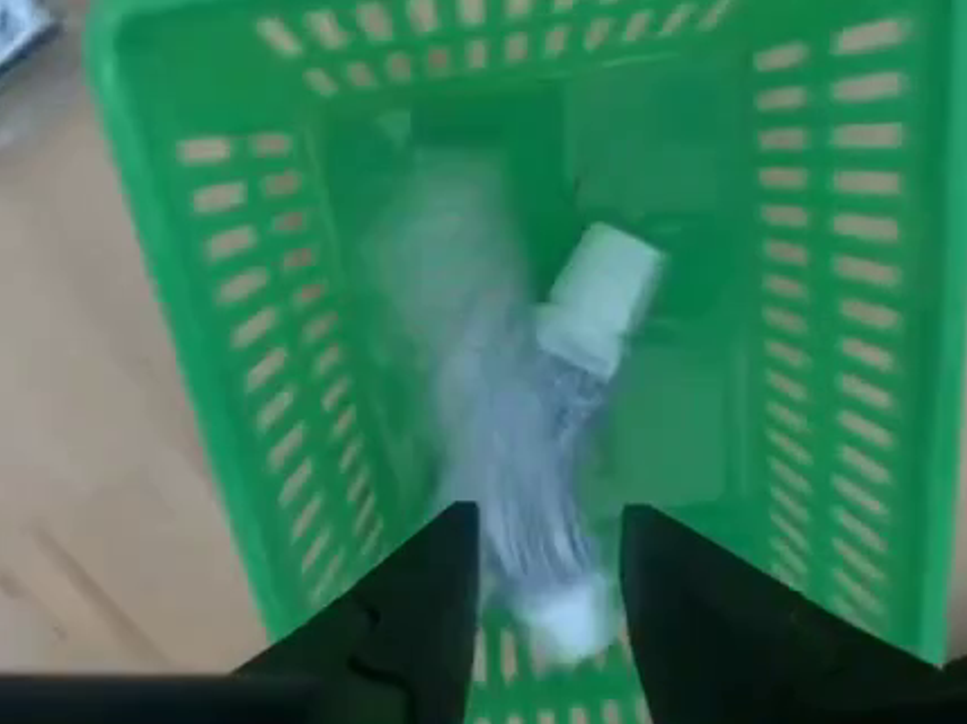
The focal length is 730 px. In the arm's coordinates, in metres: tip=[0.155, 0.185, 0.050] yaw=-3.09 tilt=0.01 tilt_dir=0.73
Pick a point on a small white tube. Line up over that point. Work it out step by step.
Small white tube: pixel (555, 391)
Going straight down, the gripper lands at: (553, 445)
Offset right in the picture ~ 0.000 m
Offset up in the picture ~ 0.008 m
Picture right, in the arm's axes = (cos(yaw), sin(yaw)) = (cos(-3.09), sin(-3.09)) = (-0.999, -0.052)
Picture up, in the arm's axes = (-sin(yaw), cos(yaw)) = (0.052, -0.999)
Move = offset right * picture right + offset up * picture up = 0.000 * (-0.999, -0.052) + 0.008 * (0.052, -0.999) = (0.000, -0.008) m
New position = tip + move = (0.155, 0.185) + (0.000, -0.008) = (0.155, 0.177) m
Length of the move = sqrt(0.000**2 + (-0.008)**2) = 0.008 m
Lined up to begin with (within 0.02 m)? 0.008 < 0.02, so yes
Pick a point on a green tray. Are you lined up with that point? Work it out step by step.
Green tray: pixel (208, 289)
Going straight down, the gripper lands at: (553, 445)
Offset right in the picture ~ -0.052 m
Offset up in the picture ~ 0.035 m
Picture right, in the arm's axes = (cos(yaw), sin(yaw)) = (cos(-3.09), sin(-3.09)) = (-0.999, -0.052)
Picture up, in the arm's axes = (-sin(yaw), cos(yaw)) = (0.052, -0.999)
Move = offset right * picture right + offset up * picture up = -0.052 * (-0.999, -0.052) + 0.035 * (0.052, -0.999) = (0.054, -0.032) m
New position = tip + move = (0.155, 0.185) + (0.054, -0.032) = (0.209, 0.153) m
Length of the move = sqrt(0.054**2 + (-0.032)**2) = 0.063 m
Lined up (within 0.02 m)? 0.063 >= 0.02, so no
